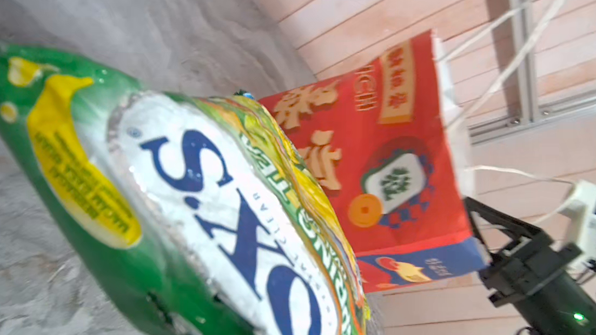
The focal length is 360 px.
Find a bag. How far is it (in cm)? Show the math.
Position in the image: (362, 121)
Endpoints: (350, 72), (434, 279)
Apparent size = √((434 − 350)² + (279 − 72)²) = 223 px
True size ≈ 18.3 cm
Distance = focal length × true size / apparent size = 360 × 18.3 / 223 = 29.5 cm
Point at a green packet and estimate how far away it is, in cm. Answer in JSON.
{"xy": [189, 205], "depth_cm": 7.8}
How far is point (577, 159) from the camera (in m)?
0.776
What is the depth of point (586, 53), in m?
0.708
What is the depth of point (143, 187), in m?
0.072
